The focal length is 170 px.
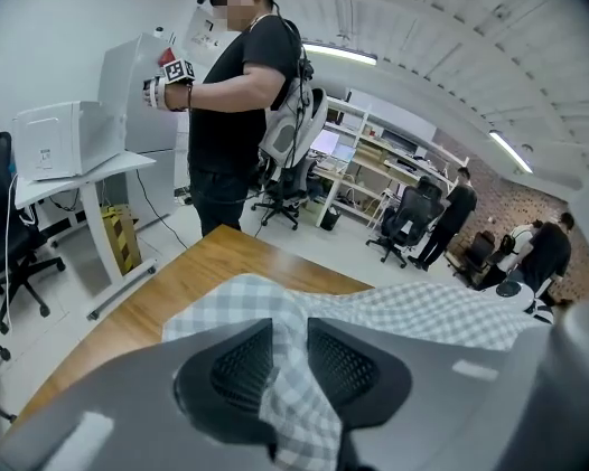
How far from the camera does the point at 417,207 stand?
1.864m

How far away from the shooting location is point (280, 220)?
2251 millimetres

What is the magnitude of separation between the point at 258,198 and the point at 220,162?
2035 mm

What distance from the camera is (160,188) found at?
1.356 metres

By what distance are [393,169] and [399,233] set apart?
147.0 cm

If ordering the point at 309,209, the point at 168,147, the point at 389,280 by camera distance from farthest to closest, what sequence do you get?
1. the point at 309,209
2. the point at 389,280
3. the point at 168,147

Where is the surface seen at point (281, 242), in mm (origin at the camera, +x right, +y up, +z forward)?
(-142, -74, 1862)

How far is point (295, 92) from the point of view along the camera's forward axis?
1.821 ft

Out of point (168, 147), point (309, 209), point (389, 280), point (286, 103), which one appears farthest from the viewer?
point (309, 209)

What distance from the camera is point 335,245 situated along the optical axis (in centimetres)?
217.5

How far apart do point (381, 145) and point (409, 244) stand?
1.865 meters

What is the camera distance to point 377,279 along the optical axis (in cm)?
186.3

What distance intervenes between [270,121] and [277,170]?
1.222 meters

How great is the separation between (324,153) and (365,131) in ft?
3.258

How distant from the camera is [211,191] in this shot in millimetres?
627

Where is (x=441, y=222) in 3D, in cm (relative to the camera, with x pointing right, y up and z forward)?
(233.8, 22.1, 222.0)

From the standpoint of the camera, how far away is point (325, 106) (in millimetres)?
635

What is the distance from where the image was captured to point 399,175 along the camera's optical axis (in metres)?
2.780

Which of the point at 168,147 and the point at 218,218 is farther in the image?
the point at 168,147

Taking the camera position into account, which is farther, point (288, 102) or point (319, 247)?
point (319, 247)

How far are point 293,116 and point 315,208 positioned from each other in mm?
2296

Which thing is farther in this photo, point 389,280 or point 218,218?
point 389,280

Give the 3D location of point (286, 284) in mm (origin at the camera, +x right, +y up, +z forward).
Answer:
(-15, -87, 293)
